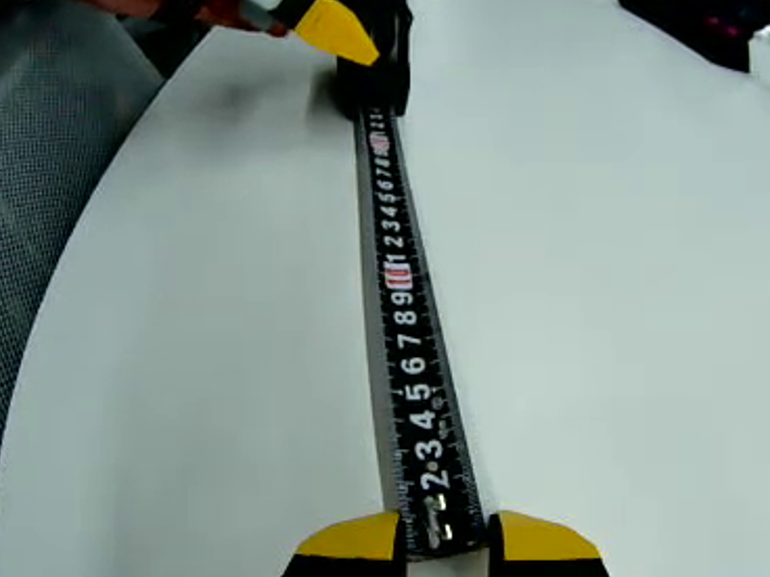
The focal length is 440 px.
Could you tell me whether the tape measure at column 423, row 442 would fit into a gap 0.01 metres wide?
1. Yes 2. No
2

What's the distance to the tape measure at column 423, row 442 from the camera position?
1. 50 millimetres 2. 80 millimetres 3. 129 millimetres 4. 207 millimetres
3

